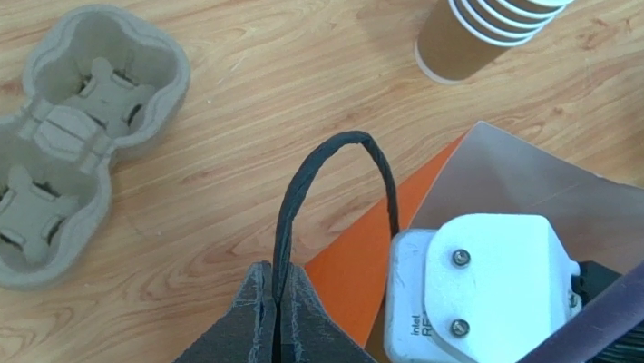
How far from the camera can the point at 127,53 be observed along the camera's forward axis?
1.459 ft

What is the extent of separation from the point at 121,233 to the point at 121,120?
0.09 meters

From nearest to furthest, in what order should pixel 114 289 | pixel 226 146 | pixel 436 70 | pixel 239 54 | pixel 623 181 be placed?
pixel 114 289 < pixel 226 146 < pixel 239 54 < pixel 436 70 < pixel 623 181

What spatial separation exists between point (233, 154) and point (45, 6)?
0.20 metres

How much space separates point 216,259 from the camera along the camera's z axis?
45.6cm

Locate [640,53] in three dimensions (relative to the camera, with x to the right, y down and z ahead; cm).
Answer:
(35.4, -14.2, 68.4)

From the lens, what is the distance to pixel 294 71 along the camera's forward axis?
0.54m

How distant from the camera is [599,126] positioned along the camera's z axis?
0.63 metres

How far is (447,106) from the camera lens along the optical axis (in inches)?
22.69

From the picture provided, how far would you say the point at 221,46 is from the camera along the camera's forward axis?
1.720ft

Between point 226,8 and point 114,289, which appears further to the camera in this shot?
point 226,8

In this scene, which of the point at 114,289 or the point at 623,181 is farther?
the point at 623,181

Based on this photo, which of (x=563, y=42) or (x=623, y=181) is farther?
(x=563, y=42)

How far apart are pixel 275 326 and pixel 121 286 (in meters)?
0.36

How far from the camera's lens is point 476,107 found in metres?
0.59

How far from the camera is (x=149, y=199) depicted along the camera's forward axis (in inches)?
17.96

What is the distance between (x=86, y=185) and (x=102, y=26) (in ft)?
0.41

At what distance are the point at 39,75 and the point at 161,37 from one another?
9.2 cm

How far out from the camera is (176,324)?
1.409 ft

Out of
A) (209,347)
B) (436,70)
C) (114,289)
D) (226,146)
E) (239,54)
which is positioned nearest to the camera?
(209,347)

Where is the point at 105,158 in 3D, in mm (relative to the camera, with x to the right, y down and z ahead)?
(-148, -16, 394)

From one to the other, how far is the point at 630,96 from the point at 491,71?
0.553 ft

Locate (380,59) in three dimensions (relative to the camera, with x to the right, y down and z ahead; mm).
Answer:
(54, -116, 572)
